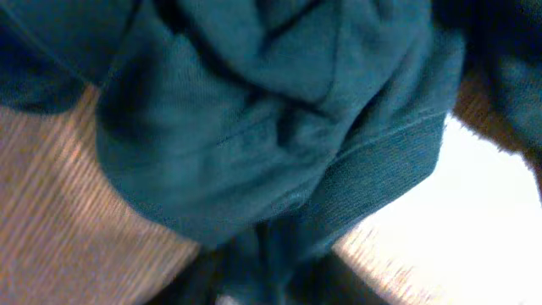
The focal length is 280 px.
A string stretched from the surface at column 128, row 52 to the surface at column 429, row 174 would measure 4.2 inches.
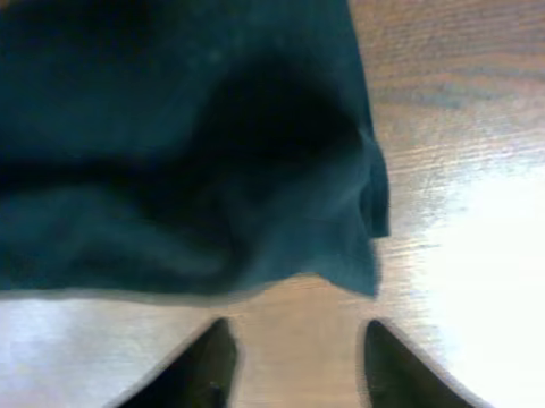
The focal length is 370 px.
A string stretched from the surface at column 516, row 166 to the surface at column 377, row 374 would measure 6.1 inches.
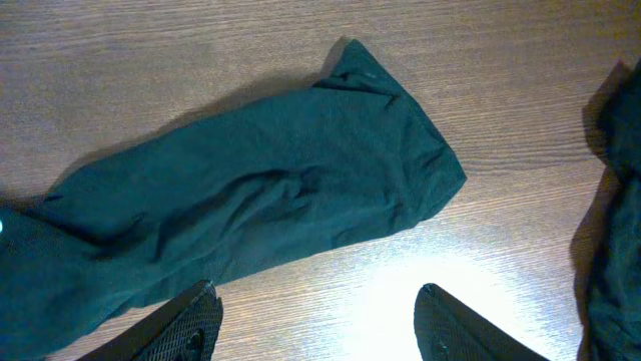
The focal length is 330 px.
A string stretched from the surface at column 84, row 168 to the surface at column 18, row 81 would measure 4.1 inches.
